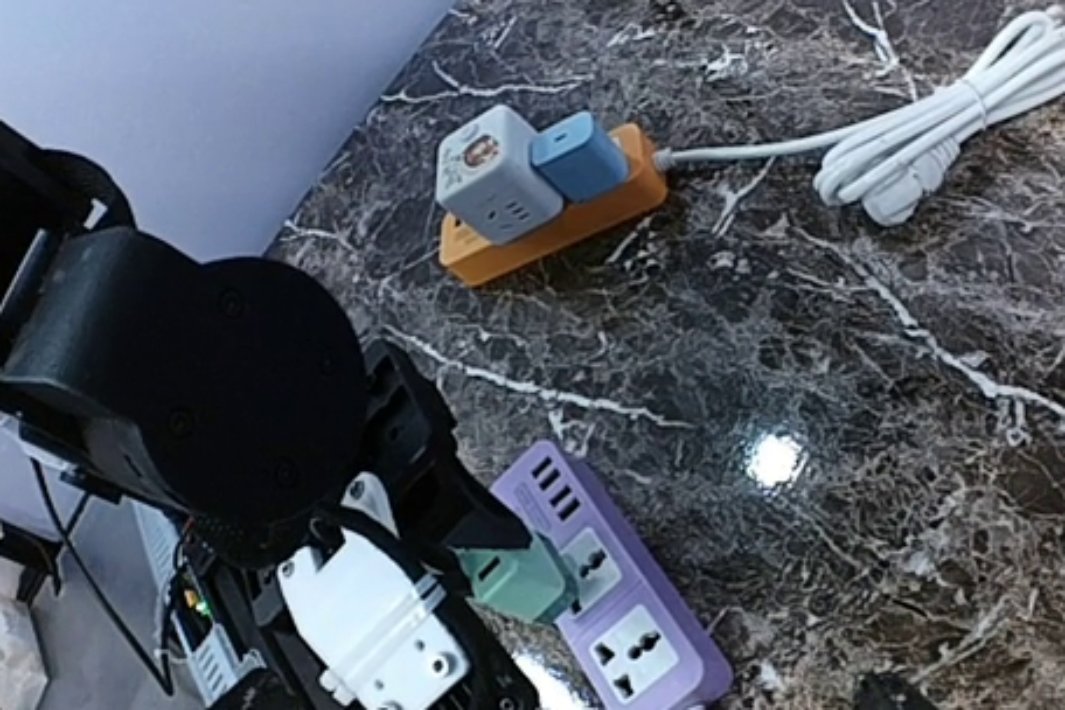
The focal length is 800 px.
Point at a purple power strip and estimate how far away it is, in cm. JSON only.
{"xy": [645, 650], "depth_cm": 32.5}
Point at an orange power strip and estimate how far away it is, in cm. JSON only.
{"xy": [468, 255], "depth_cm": 52.4}
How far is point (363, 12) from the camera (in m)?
0.793
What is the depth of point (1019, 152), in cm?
36.3
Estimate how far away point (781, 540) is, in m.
0.346
